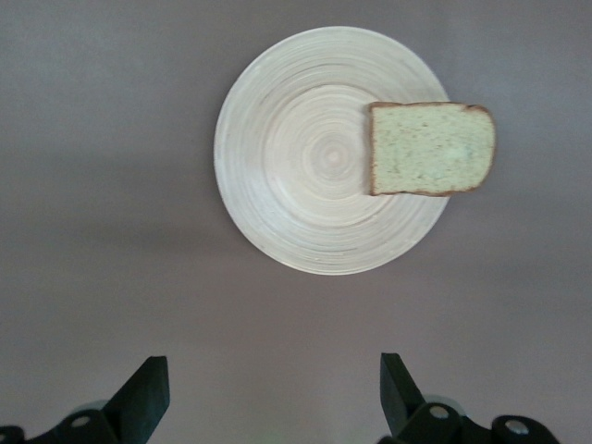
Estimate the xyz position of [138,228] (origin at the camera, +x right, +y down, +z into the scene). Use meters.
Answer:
(-0.226, 0.003, 0.503)

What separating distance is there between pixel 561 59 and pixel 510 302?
0.342 meters

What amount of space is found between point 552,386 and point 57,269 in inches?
31.49

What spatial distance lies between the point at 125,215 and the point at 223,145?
18.1 cm

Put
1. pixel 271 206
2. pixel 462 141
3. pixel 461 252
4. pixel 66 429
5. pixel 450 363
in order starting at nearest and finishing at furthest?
pixel 66 429 → pixel 462 141 → pixel 271 206 → pixel 461 252 → pixel 450 363

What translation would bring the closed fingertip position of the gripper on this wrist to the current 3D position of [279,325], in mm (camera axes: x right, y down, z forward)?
(-19, 90, 386)

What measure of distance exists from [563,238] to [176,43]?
1.954 ft

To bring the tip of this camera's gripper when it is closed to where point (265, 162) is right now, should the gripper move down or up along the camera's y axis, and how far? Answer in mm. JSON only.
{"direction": "up", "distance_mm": 145}

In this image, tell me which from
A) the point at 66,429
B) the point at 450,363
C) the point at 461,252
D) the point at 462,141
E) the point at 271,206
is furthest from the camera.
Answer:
the point at 450,363

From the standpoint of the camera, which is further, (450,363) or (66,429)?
(450,363)

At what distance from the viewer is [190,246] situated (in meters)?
0.514

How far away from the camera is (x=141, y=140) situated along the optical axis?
47.1cm

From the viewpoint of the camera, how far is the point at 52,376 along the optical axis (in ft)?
1.855

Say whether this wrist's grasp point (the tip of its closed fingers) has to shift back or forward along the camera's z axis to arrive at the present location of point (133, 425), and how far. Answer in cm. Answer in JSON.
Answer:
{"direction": "back", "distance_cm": 4.4}

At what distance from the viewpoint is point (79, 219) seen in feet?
1.633

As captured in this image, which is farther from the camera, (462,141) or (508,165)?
(508,165)

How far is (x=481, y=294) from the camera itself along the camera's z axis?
541 millimetres

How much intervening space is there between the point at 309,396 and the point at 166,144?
44.7 cm

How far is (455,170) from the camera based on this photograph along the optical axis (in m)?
0.429

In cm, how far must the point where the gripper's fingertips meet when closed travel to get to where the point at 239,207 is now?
32.0

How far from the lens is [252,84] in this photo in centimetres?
42.3

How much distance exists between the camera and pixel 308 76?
43.4cm

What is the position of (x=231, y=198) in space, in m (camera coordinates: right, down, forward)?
(-0.086, -0.035, 0.460)

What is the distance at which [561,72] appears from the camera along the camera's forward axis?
0.456 metres

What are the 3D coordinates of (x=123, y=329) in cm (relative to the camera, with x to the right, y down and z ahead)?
(-26.9, 15.9, 54.6)

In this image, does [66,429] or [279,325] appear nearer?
[66,429]

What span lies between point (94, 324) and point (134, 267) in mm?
117
